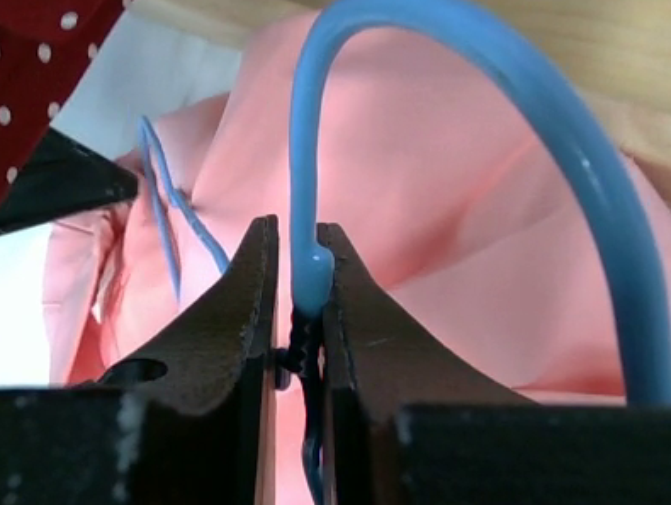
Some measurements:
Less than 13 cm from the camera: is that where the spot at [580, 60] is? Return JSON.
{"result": false}

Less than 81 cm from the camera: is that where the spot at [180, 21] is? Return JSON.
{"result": true}

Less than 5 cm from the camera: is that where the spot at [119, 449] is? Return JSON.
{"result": true}

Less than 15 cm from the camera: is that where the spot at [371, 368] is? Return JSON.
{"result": true}

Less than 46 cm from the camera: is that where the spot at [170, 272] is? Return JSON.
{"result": true}

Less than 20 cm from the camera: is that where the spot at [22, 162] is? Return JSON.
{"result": true}

